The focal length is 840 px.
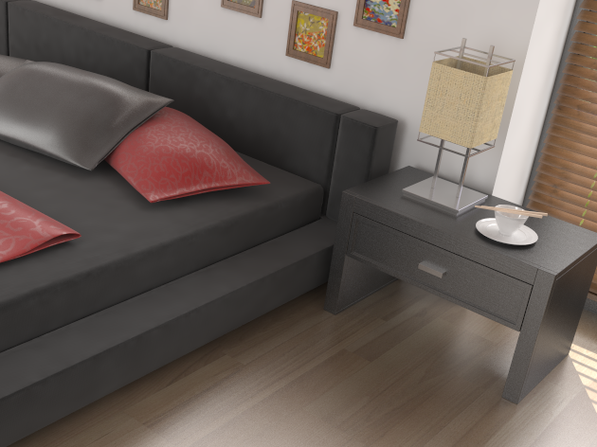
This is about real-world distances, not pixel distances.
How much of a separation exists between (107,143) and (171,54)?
66cm

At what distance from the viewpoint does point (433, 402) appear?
2.35 metres

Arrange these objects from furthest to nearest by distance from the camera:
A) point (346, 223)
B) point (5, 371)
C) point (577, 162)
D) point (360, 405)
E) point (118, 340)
point (577, 162), point (346, 223), point (360, 405), point (118, 340), point (5, 371)

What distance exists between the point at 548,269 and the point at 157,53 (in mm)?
1787

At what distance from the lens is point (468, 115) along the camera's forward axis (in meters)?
2.43

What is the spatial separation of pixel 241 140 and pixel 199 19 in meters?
0.58

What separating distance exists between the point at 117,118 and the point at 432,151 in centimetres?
107

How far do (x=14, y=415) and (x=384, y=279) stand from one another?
4.73 ft

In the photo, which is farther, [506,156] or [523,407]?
[506,156]

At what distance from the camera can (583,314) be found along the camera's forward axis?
2.96 m

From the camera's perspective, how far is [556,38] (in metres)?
2.74

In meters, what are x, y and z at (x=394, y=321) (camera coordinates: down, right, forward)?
(0.32, 0.32, 2.75)

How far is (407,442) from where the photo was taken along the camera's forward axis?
218 centimetres

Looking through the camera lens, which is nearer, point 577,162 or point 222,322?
point 222,322

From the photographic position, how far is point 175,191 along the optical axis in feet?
8.56

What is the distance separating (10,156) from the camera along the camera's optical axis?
9.23ft

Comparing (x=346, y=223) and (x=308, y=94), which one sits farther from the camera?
(x=308, y=94)

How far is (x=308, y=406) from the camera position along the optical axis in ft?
7.43

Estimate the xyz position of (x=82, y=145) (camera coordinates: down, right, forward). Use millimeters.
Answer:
(-255, -705, 2761)

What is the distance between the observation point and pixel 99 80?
2.92 m

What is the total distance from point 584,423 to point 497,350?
0.39m

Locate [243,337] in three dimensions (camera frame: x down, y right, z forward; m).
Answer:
(0.35, -0.17, 2.54)

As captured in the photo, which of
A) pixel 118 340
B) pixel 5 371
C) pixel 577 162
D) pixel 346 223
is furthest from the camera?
pixel 577 162
